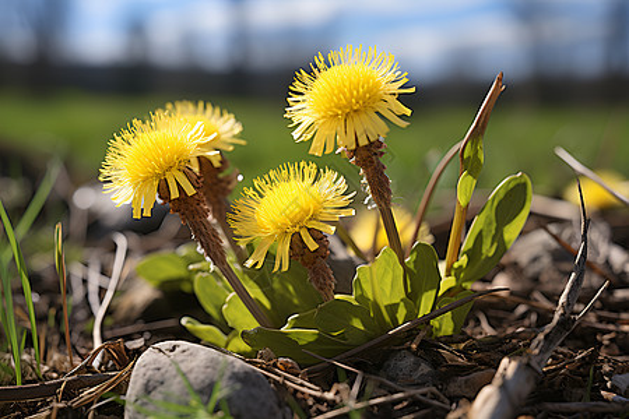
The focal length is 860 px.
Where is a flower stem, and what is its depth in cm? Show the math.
Position in the image: (470, 134)
Edge pixels: (446, 275), (501, 71)
Apparent span = √((501 - 446)² + (275 - 71)²) = 211 px
Actual span ≈ 5.8 cm
Depth = focal length × actual span / apparent span = 860 × 5.8 / 211 = 23.6 cm
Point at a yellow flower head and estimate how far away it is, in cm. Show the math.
Position in the image: (347, 99)
Edge pixels: (291, 125), (406, 73)
Apparent span = √((406 - 291)² + (125 - 73)²) = 126 px
Actual span ≈ 3.2 cm
Depth = focal length × actual span / apparent span = 860 × 3.2 / 126 = 21.8 cm
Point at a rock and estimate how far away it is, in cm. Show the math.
Position in the image: (408, 369)
Edge pixels: (383, 363), (435, 375)
Apparent span = √((435 - 383)² + (375 - 363)²) = 53 px
Actual span ≈ 1.4 cm
Depth = focal length × actual span / apparent span = 860 × 1.4 / 53 = 22.7 cm
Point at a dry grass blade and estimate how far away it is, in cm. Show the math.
Position in the image: (404, 328)
Edge pixels: (305, 372), (505, 288)
Apparent span = √((505 - 305)² + (372 - 288)²) = 217 px
Actual span ≈ 5.7 cm
Depth = focal length × actual span / apparent span = 860 × 5.7 / 217 = 22.6 cm
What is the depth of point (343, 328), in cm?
23.1
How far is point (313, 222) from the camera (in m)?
0.22
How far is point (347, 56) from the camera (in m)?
0.23
